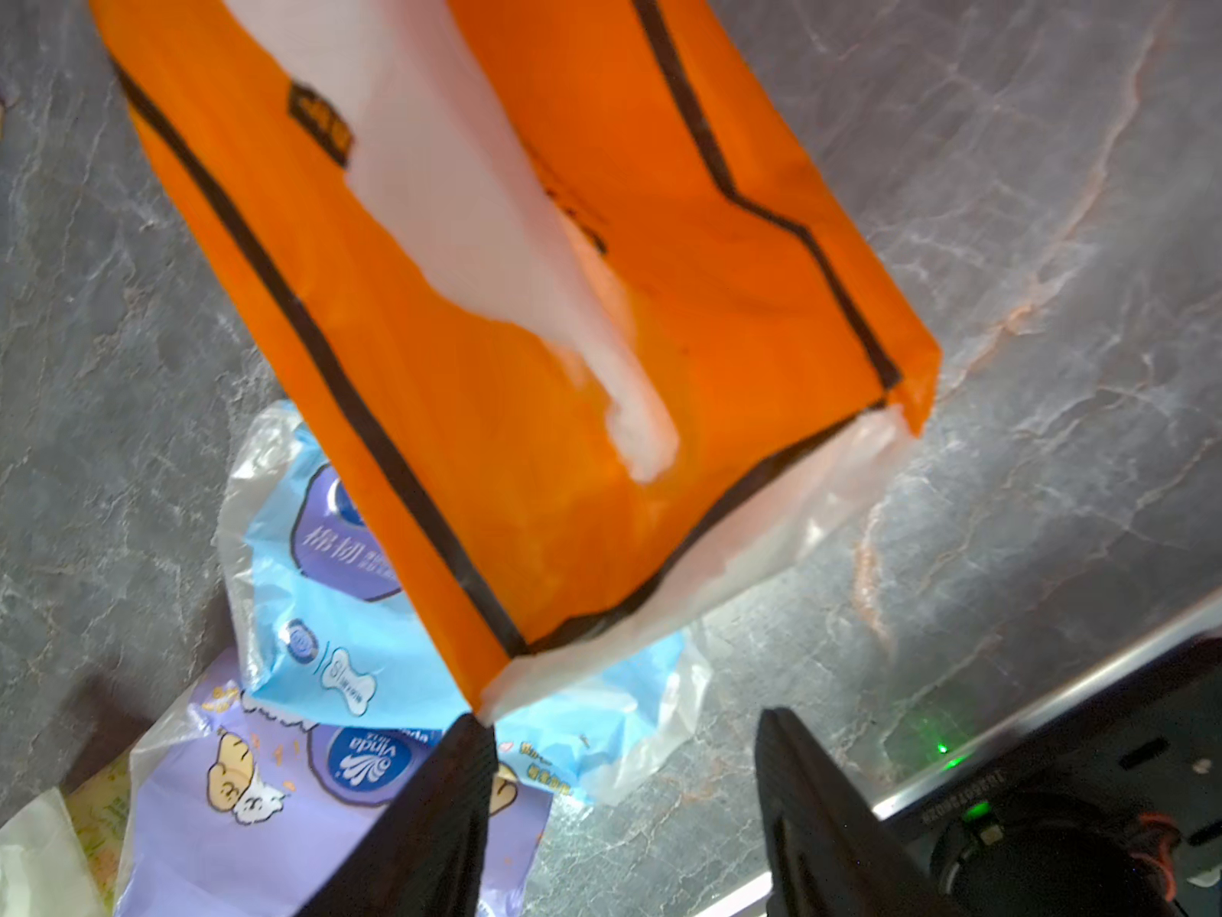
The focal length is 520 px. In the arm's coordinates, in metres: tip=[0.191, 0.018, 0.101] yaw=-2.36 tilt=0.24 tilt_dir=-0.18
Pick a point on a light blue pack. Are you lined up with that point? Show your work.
Light blue pack: at (338, 555)
Going straight down, the gripper lands at: (658, 525)
Gap right in the picture ≈ -0.098 m
Gap up in the picture ≈ 0.000 m
Picture right, in the arm's axes = (cos(yaw), sin(yaw)) = (cos(-2.36), sin(-2.36)) = (-0.710, -0.704)
Picture up, in the arm's axes = (-sin(yaw), cos(yaw)) = (0.704, -0.710)
Move = gap right * picture right + gap up * picture up = -0.098 * (-0.710, -0.704) + 0.000 * (0.704, -0.710) = (0.070, 0.069) m
Target = tip + move = (0.191, 0.018) + (0.070, 0.069) = (0.261, 0.087) m
Length of the move = sqrt(0.070^2 + 0.069^2) = 0.098 m
Lined up (within 0.02 m)? 0.098 >= 0.02, so no
